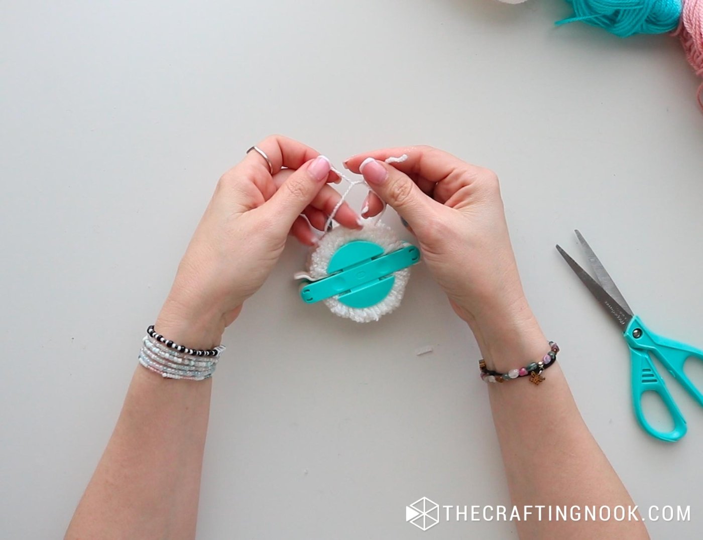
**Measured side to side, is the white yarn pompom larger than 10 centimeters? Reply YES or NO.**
NO

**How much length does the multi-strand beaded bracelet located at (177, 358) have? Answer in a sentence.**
In the real world, the longest dimension of the multi-strand beaded bracelet located at (177, 358) is about 5.5 centimeters.

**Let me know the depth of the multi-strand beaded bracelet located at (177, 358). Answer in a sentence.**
Measured from the camera, the multi-strand beaded bracelet located at (177, 358) is 54.7 centimeters away.

